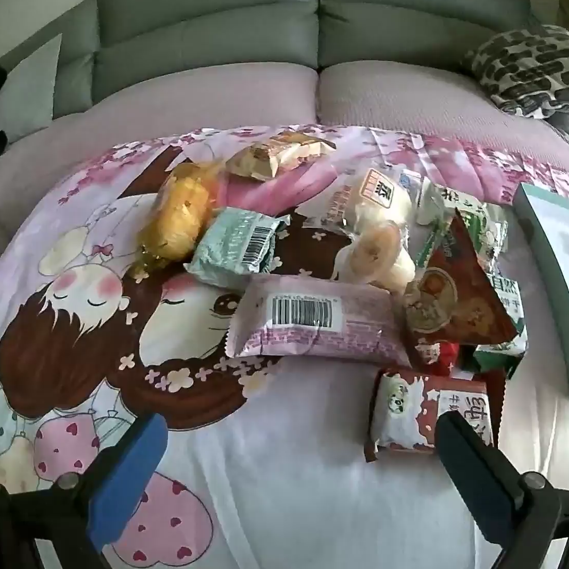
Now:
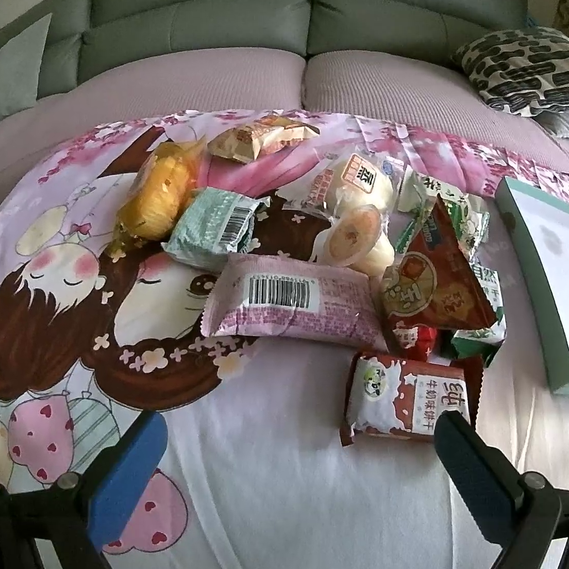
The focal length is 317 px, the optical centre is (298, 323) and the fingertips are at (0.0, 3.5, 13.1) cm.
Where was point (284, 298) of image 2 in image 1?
[307, 318]
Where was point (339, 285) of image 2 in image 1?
[361, 302]
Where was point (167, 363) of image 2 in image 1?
[192, 383]
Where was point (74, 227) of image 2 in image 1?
[97, 248]
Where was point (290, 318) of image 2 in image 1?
[314, 338]
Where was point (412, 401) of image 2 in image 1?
[435, 417]
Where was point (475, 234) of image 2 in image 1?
[495, 245]
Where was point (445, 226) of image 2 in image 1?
[464, 239]
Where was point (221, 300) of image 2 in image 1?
[245, 320]
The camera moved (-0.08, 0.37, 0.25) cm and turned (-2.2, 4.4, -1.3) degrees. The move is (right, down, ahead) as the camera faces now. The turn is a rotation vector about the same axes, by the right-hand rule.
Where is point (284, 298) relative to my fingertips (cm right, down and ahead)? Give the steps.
Match in image 1: (307, 318)
Lens distortion: small
Without the rotation = (307, 318) rotated by (2.2, -4.4, 1.3) degrees = (283, 306)
Disparity in y = 306 − 298 = 8 px, too small to triangulate
Estimated depth ≈ 16.1 cm
Right of the camera = (x − centre x) × depth / focal length = (284 − 298) × 16.1 / 317 = -0.7 cm
Down from the camera = (y − centre y) × depth / focal length = (298 − 323) × 16.1 / 317 = -1.3 cm
From the fingertips = (right, down, depth) − fingertips = (-0.7, -1.3, 16.1) − (0.0, 3.5, 13.1) = (-0.7, -4.8, 3.0) cm
If I closed now, would that point be between the fingertips? no
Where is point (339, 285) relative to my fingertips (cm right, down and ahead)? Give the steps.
Match in image 1: (361, 302)
Lens distortion: small
Without the rotation = (361, 302) rotated by (2.2, -4.4, 1.3) degrees = (337, 291)
Disparity in y = 291 − 285 = 6 px, too small to triangulate
Estimated depth ≈ 17.4 cm
Right of the camera = (x − centre x) × depth / focal length = (339 − 298) × 17.4 / 317 = 2.3 cm
Down from the camera = (y − centre y) × depth / focal length = (285 − 323) × 17.4 / 317 = -2.1 cm
From the fingertips = (right, down, depth) − fingertips = (2.3, -2.1, 17.4) − (0.0, 3.5, 13.1) = (2.3, -5.6, 4.3) cm
If I closed now, would that point be between the fingertips? no
